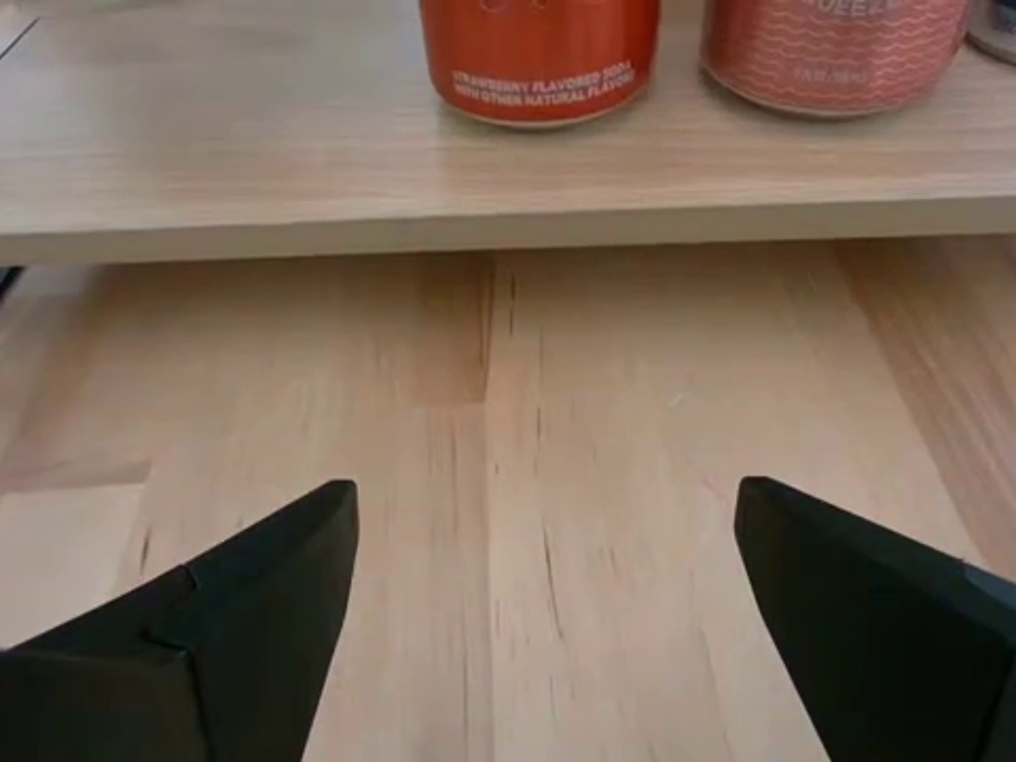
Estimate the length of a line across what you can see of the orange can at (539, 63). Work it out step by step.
Actual size: about 6.0 cm
Edge pixels: (430, 63), (650, 63)
Apparent size = 650 - 430 = 220 px
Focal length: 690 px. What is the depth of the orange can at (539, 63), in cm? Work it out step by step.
Depth = focal length * actual size / apparent size = 690 * 6.0 / 220 = 18.8 cm
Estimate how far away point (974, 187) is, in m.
0.17
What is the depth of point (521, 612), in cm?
15.1
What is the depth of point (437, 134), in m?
0.20
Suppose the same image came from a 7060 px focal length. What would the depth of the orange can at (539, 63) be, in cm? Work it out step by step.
Depth = focal length * actual size / apparent size = 7060 * 6.0 / 220 = 192.5 cm
